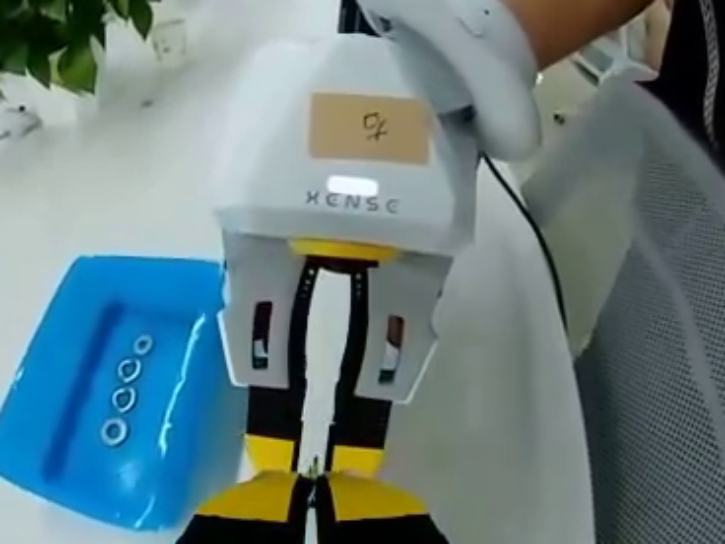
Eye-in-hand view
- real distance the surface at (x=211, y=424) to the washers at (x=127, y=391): 7 centimetres
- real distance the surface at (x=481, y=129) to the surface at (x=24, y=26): 56 centimetres
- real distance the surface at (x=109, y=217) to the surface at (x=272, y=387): 31 centimetres
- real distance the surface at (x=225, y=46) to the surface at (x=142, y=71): 17 centimetres
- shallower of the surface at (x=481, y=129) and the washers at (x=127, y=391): The surface at (x=481, y=129)
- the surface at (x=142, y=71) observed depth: 63 centimetres
